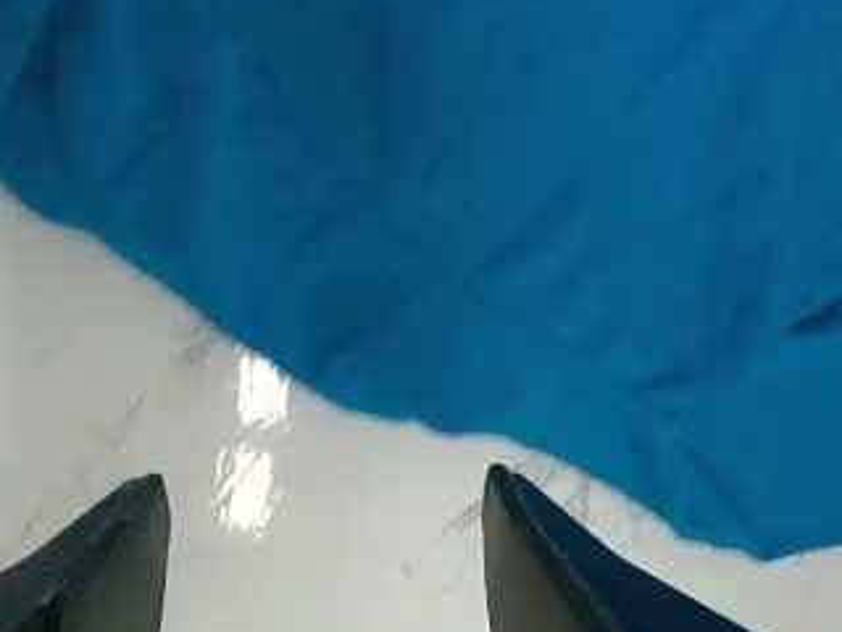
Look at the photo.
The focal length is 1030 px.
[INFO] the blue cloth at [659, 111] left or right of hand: Right.
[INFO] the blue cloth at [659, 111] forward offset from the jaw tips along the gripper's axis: 12.8 cm.
